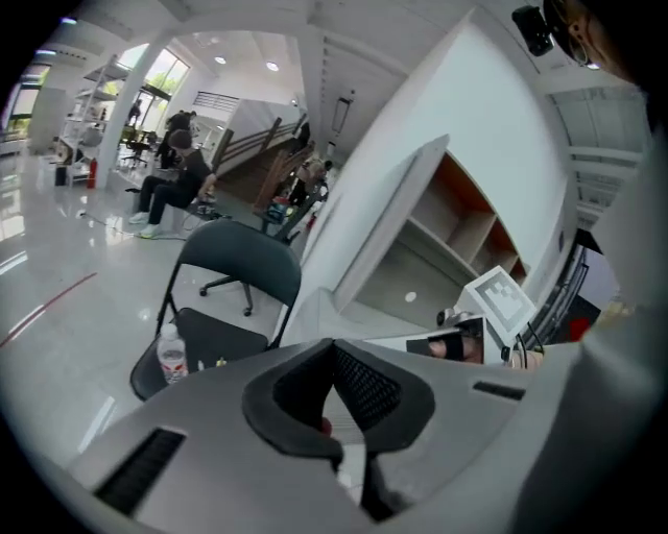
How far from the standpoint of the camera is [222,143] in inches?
98.03

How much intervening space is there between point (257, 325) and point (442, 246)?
1.202m

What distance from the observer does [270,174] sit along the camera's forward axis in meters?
2.930

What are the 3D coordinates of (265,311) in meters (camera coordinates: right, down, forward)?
(-0.558, 0.388, 1.220)

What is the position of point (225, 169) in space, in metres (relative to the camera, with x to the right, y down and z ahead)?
(-2.635, -2.356, 3.091)

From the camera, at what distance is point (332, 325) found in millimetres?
396

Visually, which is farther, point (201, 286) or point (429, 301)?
point (201, 286)

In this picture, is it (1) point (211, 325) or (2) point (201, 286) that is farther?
(2) point (201, 286)

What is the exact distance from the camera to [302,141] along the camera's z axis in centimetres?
413.4

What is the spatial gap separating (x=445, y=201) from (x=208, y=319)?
39.88 inches

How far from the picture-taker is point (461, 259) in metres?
0.427

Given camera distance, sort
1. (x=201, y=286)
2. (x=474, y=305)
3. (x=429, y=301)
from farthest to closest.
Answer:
(x=201, y=286) > (x=429, y=301) > (x=474, y=305)

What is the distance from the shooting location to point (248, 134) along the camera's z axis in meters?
3.072

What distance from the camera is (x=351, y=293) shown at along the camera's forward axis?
447 mm

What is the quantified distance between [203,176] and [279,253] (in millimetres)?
1784

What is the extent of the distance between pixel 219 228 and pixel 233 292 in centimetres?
94.7

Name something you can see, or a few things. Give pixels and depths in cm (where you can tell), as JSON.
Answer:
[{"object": "bottle", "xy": [169, 356]}, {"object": "chair", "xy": [240, 260], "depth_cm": 47.6}]

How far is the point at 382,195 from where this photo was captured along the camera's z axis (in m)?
0.470
